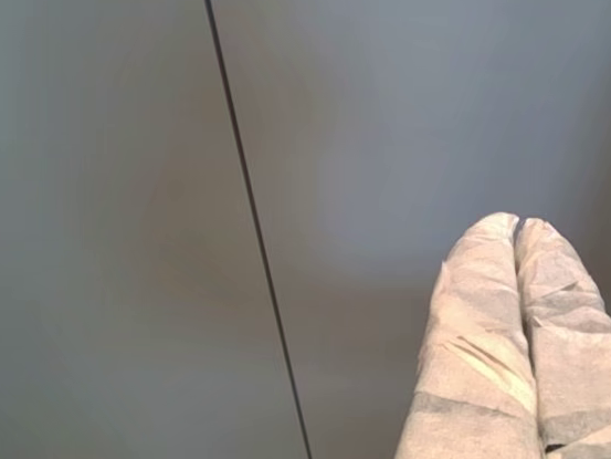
3D dist the spot at pixel (125, 77) to the spot at pixel (282, 279):
24 cm.
viewer distance to the spot at pixel (478, 22):
56 cm.
est. distance the spot at pixel (46, 205) to the spot at pixel (243, 8):
27 cm.
less depth (the spot at pixel (282, 279) vs the spot at pixel (243, 8)):
The spot at pixel (243, 8).
the spot at pixel (125, 77) depth:
62 cm.
the spot at pixel (478, 22) / the spot at pixel (292, 114) distance:
17 cm.
the spot at pixel (195, 93) distance from viewpoint:
62 cm.
